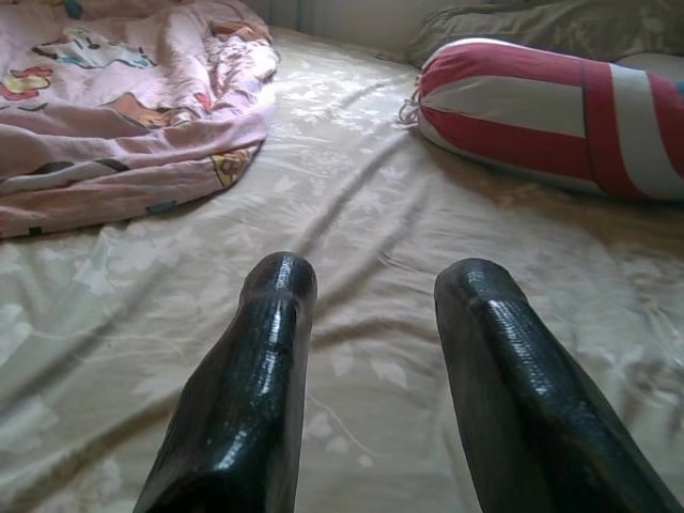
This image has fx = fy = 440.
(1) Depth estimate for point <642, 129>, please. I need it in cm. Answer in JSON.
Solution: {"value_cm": 62.7}
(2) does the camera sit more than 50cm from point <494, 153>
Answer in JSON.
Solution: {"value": true}
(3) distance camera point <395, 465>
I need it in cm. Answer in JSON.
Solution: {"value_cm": 30.0}
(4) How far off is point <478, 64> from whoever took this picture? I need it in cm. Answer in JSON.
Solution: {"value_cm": 66.9}
